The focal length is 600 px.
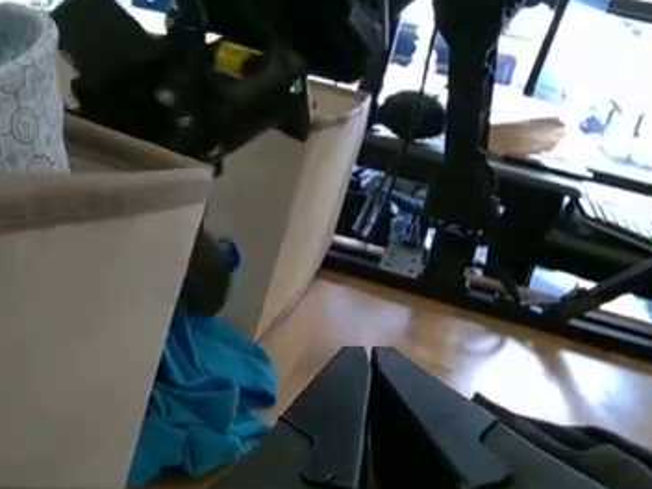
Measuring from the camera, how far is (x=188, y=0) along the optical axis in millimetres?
296

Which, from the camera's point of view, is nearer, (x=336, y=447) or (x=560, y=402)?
(x=336, y=447)

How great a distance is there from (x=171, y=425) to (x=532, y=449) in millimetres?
311

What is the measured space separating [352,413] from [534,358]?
66.5cm

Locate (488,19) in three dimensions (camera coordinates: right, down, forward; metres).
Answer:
(0.145, -0.201, 0.554)

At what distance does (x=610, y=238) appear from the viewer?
108.7cm

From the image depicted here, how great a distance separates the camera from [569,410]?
0.58 meters

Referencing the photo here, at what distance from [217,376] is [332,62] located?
0.678 ft

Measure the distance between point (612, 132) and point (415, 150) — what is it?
258.7cm

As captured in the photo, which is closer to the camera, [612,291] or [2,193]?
[2,193]

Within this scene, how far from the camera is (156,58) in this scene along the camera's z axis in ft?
0.84

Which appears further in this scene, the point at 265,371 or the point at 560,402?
the point at 560,402

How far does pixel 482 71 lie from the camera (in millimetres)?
602

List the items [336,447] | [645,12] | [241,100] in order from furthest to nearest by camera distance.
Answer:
[645,12]
[241,100]
[336,447]

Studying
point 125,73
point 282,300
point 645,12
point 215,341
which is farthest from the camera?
point 645,12

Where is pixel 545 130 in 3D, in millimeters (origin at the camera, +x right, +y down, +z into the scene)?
(490, -254, 1380)

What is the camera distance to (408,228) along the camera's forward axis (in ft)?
3.23

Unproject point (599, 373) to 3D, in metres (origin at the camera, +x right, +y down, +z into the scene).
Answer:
(0.314, 0.149, 0.697)

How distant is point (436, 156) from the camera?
1.16 meters

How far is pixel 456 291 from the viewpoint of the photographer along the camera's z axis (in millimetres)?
798

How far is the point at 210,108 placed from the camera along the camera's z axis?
0.970ft

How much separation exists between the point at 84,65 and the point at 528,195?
98.4 centimetres

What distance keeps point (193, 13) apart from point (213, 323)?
0.23 metres
